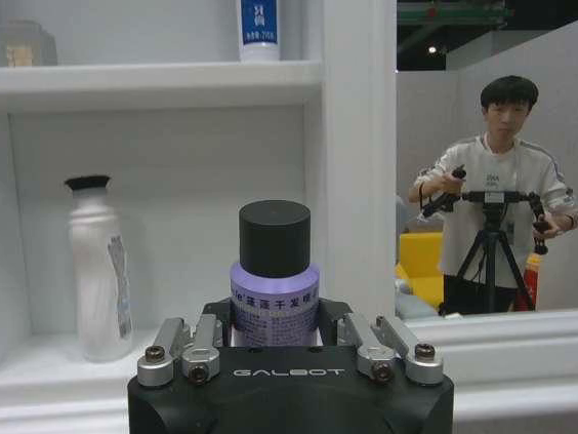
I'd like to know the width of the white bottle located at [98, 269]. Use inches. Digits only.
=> 1.6
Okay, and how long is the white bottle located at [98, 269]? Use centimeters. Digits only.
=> 14.6
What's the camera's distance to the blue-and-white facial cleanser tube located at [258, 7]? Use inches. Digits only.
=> 12.5
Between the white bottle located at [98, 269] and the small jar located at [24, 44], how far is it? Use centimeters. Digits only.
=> 17.9
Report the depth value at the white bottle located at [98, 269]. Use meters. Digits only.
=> 0.315
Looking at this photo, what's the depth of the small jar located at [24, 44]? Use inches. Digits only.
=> 11.9
